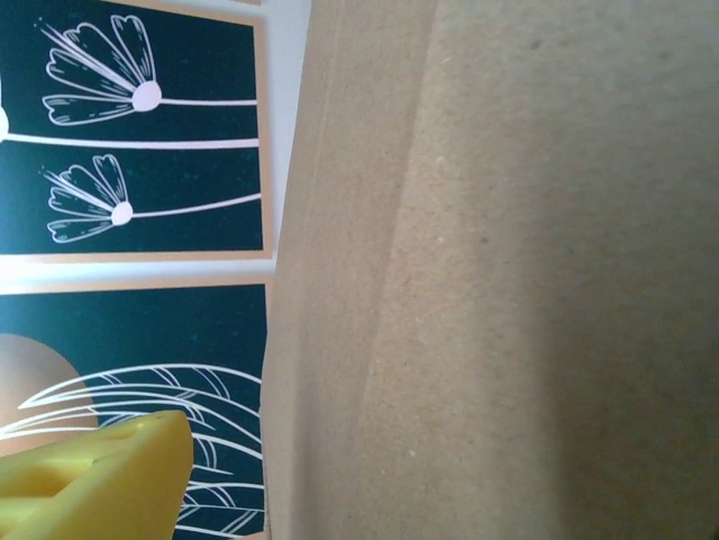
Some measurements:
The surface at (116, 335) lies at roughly 50.7 cm from the camera.
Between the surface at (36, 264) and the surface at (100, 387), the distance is 15.2 cm.
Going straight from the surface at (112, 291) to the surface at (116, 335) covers 5.1 cm.
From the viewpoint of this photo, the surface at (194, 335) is 53.8 cm away.
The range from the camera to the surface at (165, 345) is 52.5 cm.
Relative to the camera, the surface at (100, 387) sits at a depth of 49.7 cm.
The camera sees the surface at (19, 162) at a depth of 48.6 cm.
